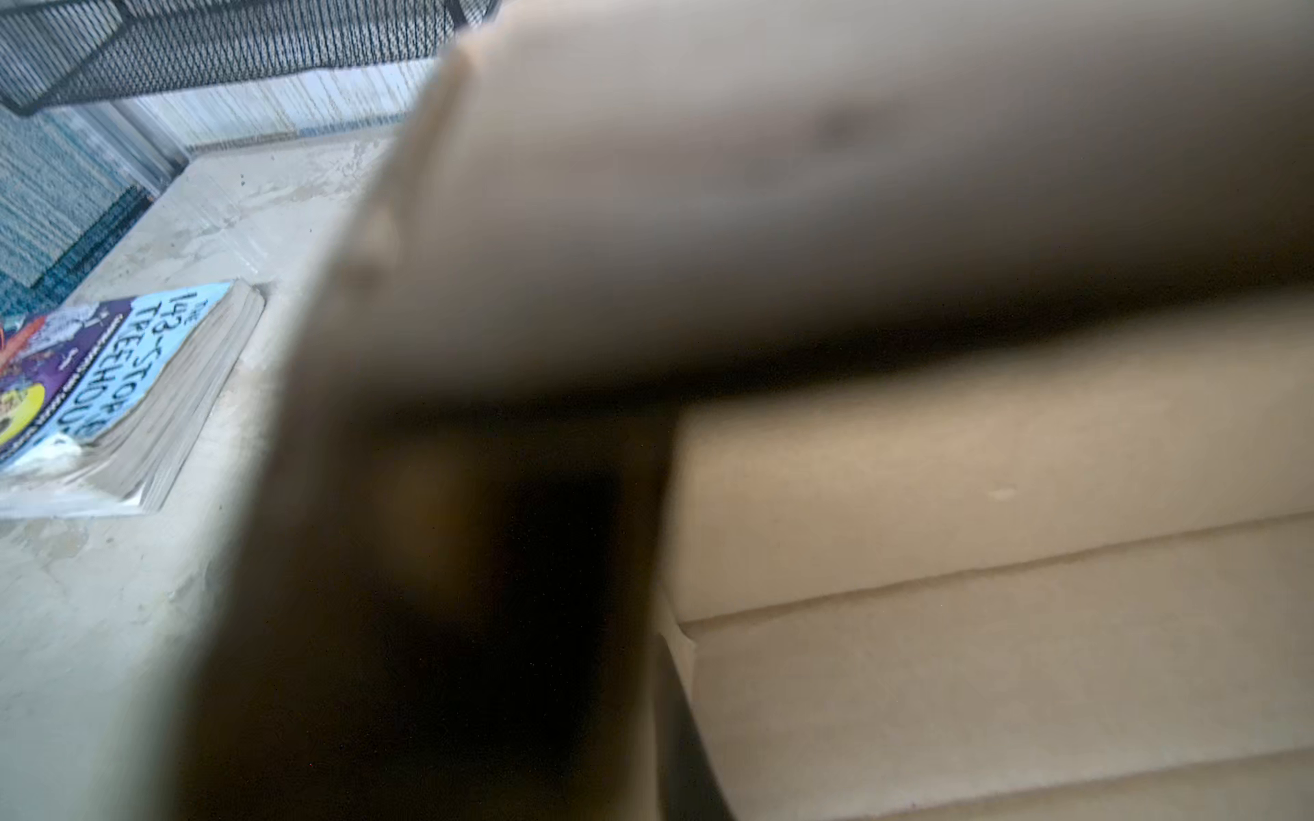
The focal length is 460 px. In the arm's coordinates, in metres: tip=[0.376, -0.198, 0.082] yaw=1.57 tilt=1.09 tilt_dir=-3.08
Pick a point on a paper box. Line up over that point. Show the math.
Paper box: at (961, 675)
Spot straight below the gripper: (654, 693)
Gap right in the image ≈ 0.092 m
Gap up in the image ≈ 0.002 m
Image right, in the arm's axes = (cos(yaw), sin(yaw)) = (cos(1.57), sin(1.57)) = (0.001, 1.000)
Image up, in the arm's axes = (-sin(yaw), cos(yaw)) = (-1.000, 0.001)
Move = gap right × image right + gap up × image up = 0.092 × (0.001, 1.000) + 0.002 × (-1.000, 0.001) = (-0.002, 0.092) m
Goal = tip + move = (0.376, -0.198) + (-0.002, 0.092) = (0.374, -0.106) m
Length of the move = √((-0.002)² + 0.092²) = 0.092 m
Lined up before the move (within 0.02 m)? 0.092 ≥ 0.02, so no
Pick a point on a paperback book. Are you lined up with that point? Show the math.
Paperback book: at (106, 384)
Spot straight below the gripper: (654, 693)
Gap right in the image ≈ -0.268 m
Gap up in the image ≈ 0.129 m
Image right, in the arm's axes = (cos(yaw), sin(yaw)) = (cos(1.57), sin(1.57)) = (0.001, 1.000)
Image up, in the arm's axes = (-sin(yaw), cos(yaw)) = (-1.000, 0.001)
Move = gap right × image right + gap up × image up = -0.268 × (0.001, 1.000) + 0.129 × (-1.000, 0.001) = (-0.129, -0.268) m
Goal = tip + move = (0.376, -0.198) + (-0.129, -0.268) = (0.247, -0.466) m
Length of the move = √((-0.129)² + (-0.268)²) = 0.297 m
Lined up (within 0.02 m)? 0.297 ≥ 0.02, so no
